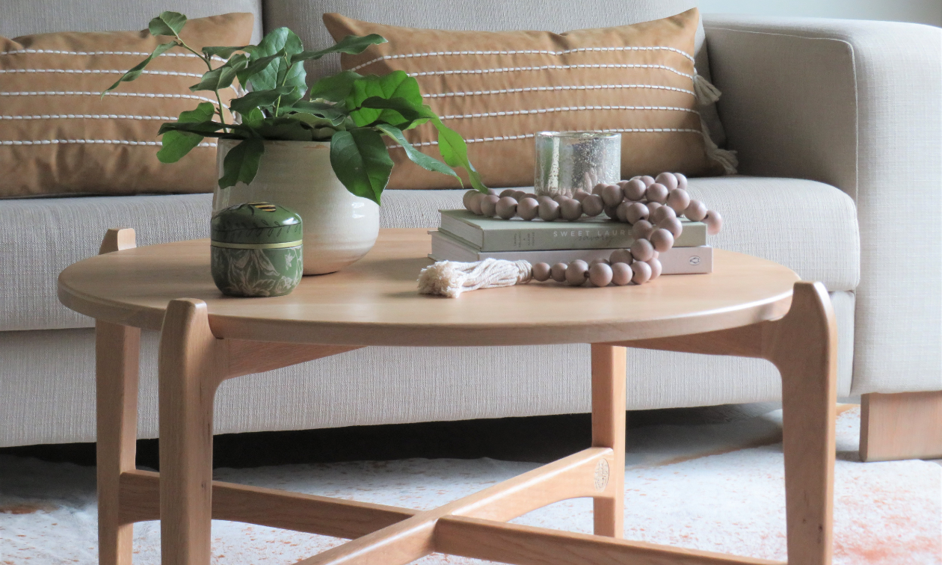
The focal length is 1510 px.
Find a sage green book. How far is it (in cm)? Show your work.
Position in the image: (552, 232)
Opposite edges: (441, 229), (705, 236)
Apparent size = sqrt((705 - 441)^2 + (236 - 229)^2) = 264 px
True size ≈ 26.3 cm
Distance from the camera = focal length * true size / apparent size = 1510 * 26.3 / 264 = 150.4 cm
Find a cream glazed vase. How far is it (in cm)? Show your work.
Position in the image: (309, 199)
Opposite edges: (220, 140), (371, 247)
Apparent size = sqrt((371 - 220)^2 + (247 - 140)^2) = 185 px
True size ≈ 18.3 cm
Distance from the camera = focal length * true size / apparent size = 1510 * 18.3 / 185 = 149.4 cm
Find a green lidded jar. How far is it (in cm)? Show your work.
Position in the image: (256, 249)
Opposite edges: (248, 202), (264, 296)
Apparent size = sqrt((264 - 248)^2 + (296 - 202)^2) = 95 px
True size ≈ 8.6 cm
Distance from the camera = focal length * true size / apparent size = 1510 * 8.6 / 95 = 136.7 cm
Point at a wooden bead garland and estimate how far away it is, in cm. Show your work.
Position in the image: (620, 206)
Opposite edges: (466, 206), (721, 225)
Apparent size = sqrt((721 - 466)^2 + (225 - 206)^2) = 256 px
True size ≈ 25.9 cm
Distance from the camera = focal length * true size / apparent size = 1510 * 25.9 / 256 = 152.8 cm
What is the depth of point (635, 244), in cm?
146.5
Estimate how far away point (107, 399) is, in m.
1.702
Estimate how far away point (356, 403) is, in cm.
216.8
